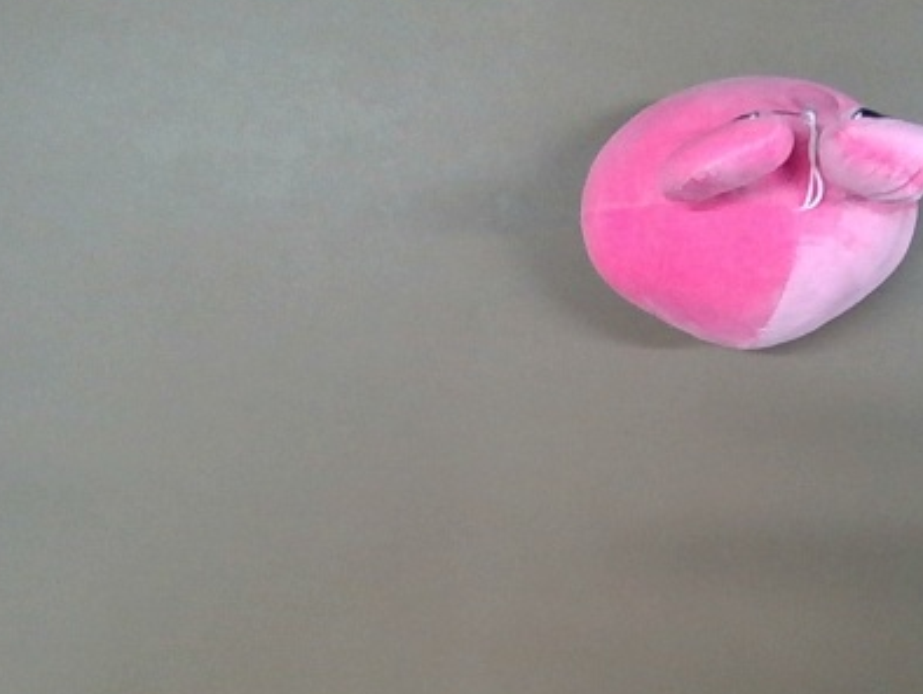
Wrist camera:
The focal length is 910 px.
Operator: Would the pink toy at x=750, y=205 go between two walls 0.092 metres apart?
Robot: no
